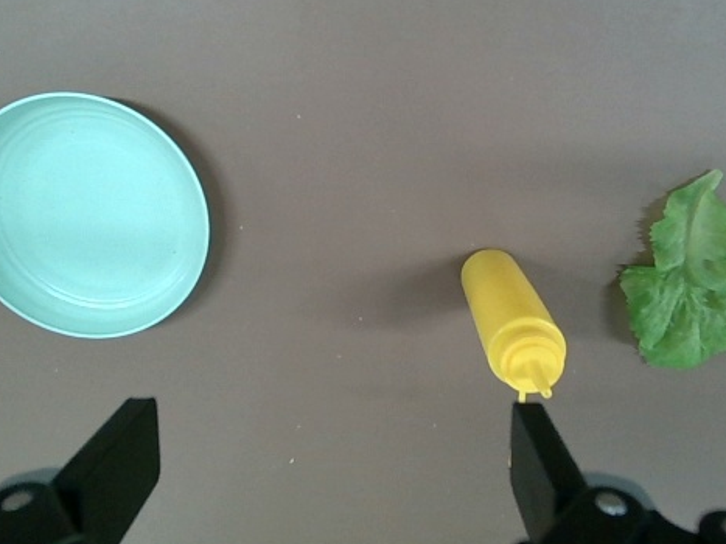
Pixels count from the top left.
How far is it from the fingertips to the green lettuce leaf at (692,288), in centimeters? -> Around 41.8 cm to the green lettuce leaf at (692,288).
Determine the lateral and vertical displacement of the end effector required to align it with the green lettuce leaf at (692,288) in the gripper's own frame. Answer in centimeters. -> The in-plane displacement from the gripper axis to the green lettuce leaf at (692,288) amounts to 26.8 cm to the right and 5.2 cm down.
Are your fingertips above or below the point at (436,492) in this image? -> In the image, the fingertips are above the point at (436,492).
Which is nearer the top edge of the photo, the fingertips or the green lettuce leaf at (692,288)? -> The green lettuce leaf at (692,288) is closer to the top edge than the fingertips.
